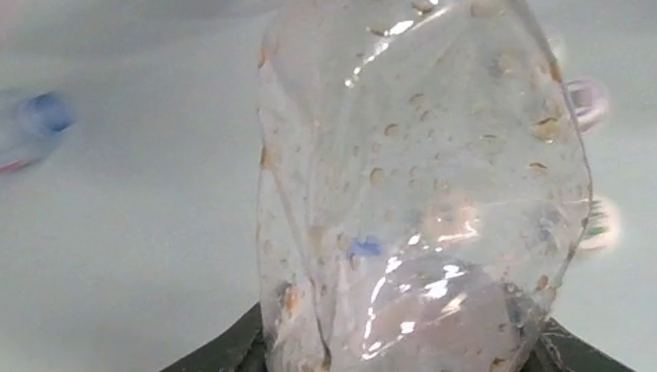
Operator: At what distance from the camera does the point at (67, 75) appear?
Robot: About 0.563 m.
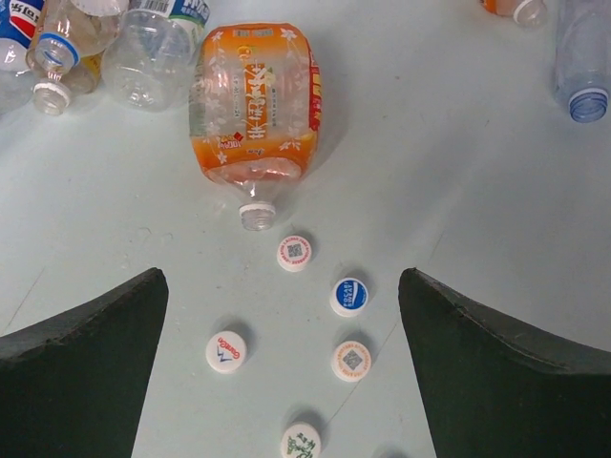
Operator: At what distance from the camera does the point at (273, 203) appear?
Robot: About 0.377 m.
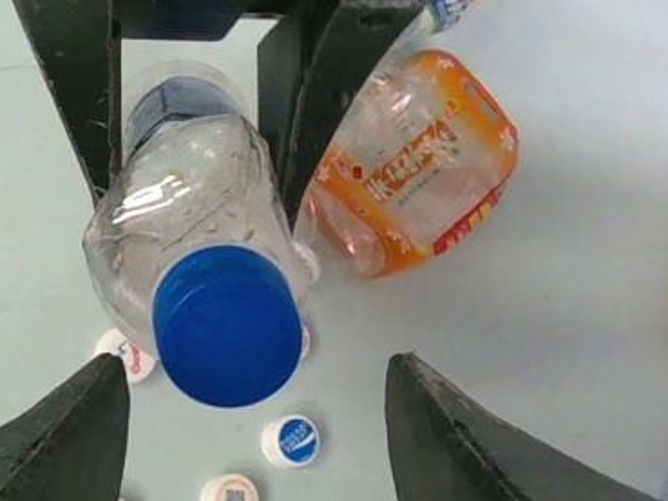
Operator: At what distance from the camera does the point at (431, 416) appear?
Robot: About 0.106 m.
